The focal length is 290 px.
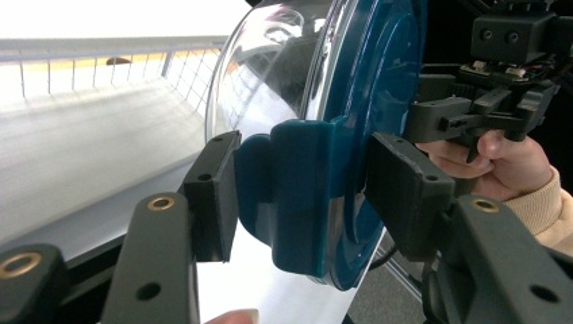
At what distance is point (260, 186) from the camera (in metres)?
0.11

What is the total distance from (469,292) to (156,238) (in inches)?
2.84

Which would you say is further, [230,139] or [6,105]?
[6,105]

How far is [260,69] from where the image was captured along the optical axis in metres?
0.13

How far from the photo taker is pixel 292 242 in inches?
4.09

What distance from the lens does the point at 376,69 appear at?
103 millimetres

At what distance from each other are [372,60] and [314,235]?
0.06 meters

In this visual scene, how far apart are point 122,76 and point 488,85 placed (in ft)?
1.49

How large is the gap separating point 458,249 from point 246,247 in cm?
33.0

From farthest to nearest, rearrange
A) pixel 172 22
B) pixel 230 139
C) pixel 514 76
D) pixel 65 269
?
pixel 172 22, pixel 514 76, pixel 230 139, pixel 65 269

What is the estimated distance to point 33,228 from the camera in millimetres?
263

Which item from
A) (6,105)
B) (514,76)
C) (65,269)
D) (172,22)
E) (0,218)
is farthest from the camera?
(172,22)

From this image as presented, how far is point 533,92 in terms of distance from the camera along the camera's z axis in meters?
0.18

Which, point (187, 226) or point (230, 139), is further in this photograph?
point (230, 139)

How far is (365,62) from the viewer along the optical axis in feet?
0.32

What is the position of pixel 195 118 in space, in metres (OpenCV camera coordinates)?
(-0.142, -0.068, 0.454)

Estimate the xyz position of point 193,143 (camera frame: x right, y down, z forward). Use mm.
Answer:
(-132, -26, 419)

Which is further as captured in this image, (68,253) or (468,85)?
(68,253)

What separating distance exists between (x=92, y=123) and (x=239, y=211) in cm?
33.2

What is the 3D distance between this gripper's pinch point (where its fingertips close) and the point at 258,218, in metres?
0.03

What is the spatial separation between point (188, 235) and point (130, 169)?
32.1 cm

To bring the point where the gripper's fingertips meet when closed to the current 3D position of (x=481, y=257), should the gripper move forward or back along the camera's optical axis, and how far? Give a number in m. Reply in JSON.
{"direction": "back", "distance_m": 0.049}

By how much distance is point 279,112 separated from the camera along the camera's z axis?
0.376ft

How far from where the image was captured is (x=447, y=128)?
17.0 centimetres

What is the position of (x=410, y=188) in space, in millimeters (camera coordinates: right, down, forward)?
(35, 7, 83)

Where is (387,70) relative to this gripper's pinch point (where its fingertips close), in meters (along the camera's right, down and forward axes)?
(0.040, -0.036, 0.024)

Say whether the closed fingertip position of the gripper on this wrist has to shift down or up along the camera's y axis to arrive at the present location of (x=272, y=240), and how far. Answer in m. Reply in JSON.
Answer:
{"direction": "down", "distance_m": 0.035}
